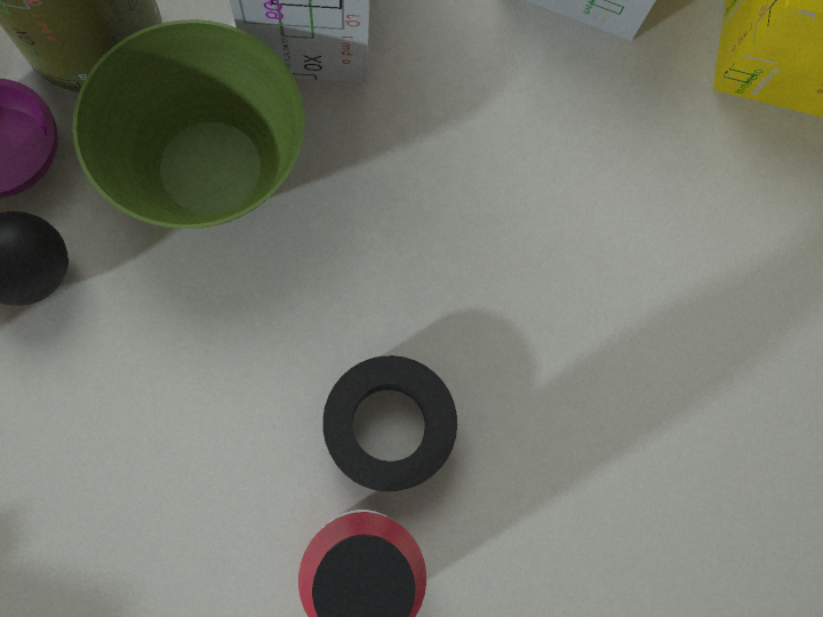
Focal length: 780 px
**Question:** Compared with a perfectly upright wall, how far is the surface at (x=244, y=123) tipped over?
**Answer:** Approx. 29°.

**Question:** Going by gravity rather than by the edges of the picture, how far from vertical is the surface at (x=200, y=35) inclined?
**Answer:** Approx. 20°.

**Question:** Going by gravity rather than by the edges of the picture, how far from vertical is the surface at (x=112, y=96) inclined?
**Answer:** Approx. 24°.

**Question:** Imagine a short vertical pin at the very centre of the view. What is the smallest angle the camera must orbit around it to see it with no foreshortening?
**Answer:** Approx. 76°.

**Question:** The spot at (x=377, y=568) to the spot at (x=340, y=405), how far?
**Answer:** Approx. 10.5 cm.

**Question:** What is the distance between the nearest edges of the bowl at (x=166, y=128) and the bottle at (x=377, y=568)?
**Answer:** Approx. 12.2 cm.

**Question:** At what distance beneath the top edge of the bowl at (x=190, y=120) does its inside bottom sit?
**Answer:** Approx. 4.6 cm.

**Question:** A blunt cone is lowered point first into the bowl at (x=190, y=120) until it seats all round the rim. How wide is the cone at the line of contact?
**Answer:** Approx. 9.0 cm.

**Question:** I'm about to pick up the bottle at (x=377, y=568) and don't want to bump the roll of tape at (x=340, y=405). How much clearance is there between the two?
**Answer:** Approx. 0.8 cm.

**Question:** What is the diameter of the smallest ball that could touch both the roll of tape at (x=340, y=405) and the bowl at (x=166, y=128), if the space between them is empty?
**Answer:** Approx. 7.7 cm.

